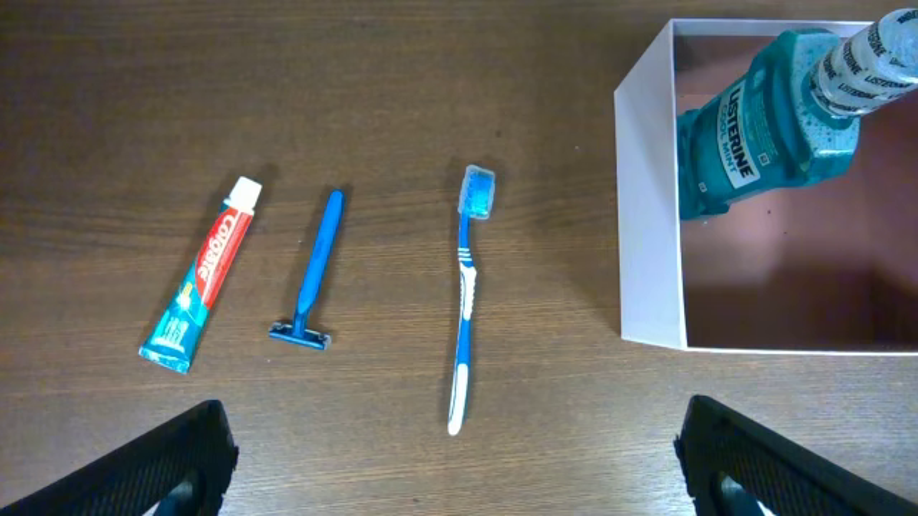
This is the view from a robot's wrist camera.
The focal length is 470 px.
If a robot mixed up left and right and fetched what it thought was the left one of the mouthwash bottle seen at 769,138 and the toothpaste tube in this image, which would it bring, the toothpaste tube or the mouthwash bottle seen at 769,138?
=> the mouthwash bottle
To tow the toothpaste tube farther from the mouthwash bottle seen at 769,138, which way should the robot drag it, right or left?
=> left
